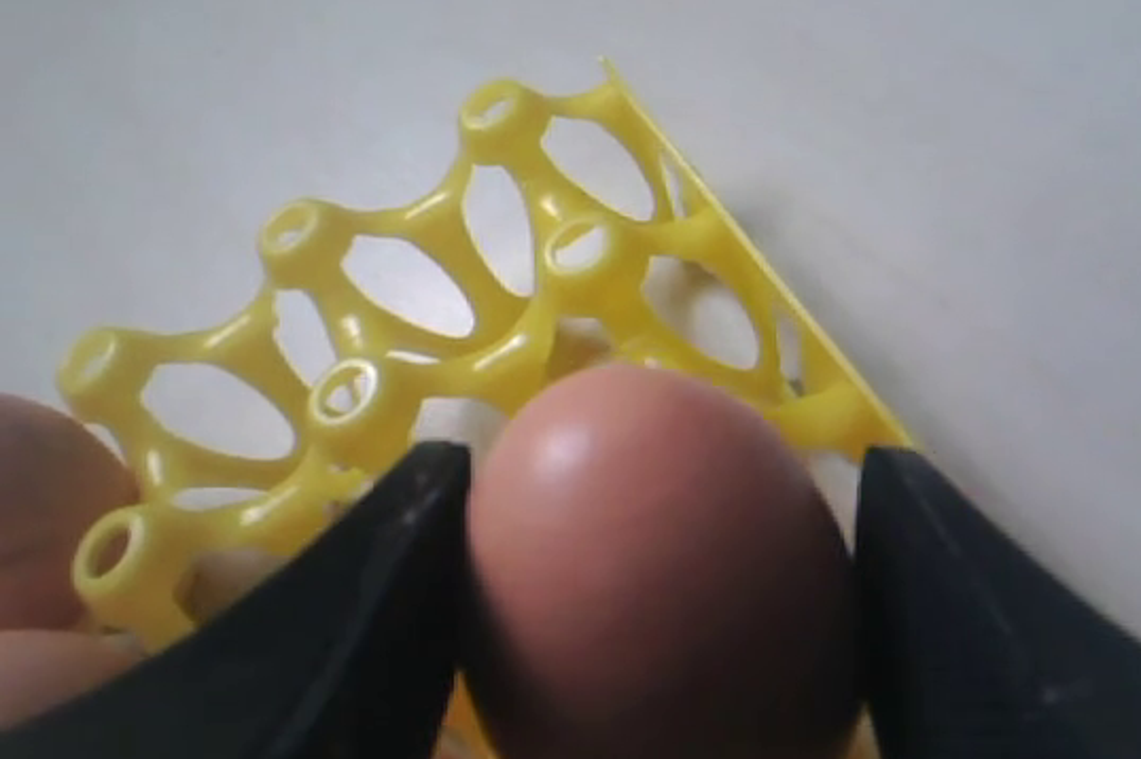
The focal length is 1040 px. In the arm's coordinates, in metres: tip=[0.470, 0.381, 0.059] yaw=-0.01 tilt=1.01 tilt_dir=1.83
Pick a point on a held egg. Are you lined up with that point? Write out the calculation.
Held egg: at (647, 571)
Going straight down, the gripper lands at: (671, 518)
Error right in the image ≈ 0.006 m (as if seen from straight overhead; perspective puts the point's pixel left of the landing spot)
Error up in the image ≈ -0.012 m
Image right, in the arm's axes = (cos(yaw), sin(yaw)) = (cos(-0.01), sin(-0.01)) = (1.000, -0.010)
Image up, in the arm's axes = (-sin(yaw), cos(yaw)) = (0.010, 1.000)
Move = error right · image right + error up · image up = 0.006 · (1.000, -0.010) + (-0.012) · (0.010, 1.000) = (0.006, -0.012) m
New position = tip + move = (0.470, 0.381) + (0.006, -0.012) = (0.476, 0.369) m
Distance to move = √(0.006² + (-0.012)²) = 0.013 m
Lined up (within 0.02 m)? 0.013 < 0.02, so yes
